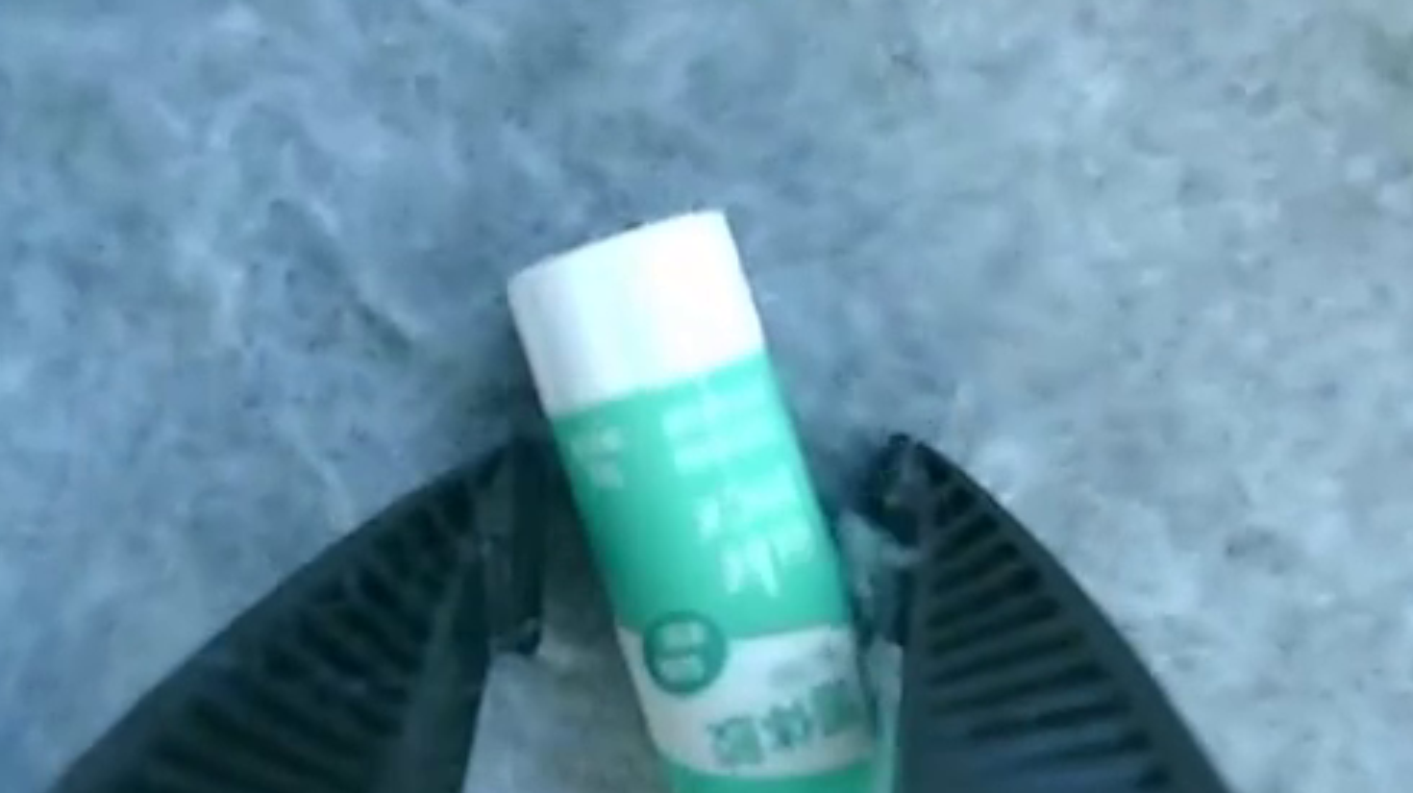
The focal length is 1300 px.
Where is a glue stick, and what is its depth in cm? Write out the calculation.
Location: (702, 555)
Edge pixels: (614, 622), (839, 550)
Size in the image = √((839 − 614)² + (622 − 550)²) = 236 px
True size ≈ 2.1 cm
Distance from the camera = focal length × true size / size in the image = 1300 × 2.1 / 236 = 11.6 cm
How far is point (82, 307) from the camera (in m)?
0.118
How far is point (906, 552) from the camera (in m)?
0.108
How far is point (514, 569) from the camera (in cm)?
11.1
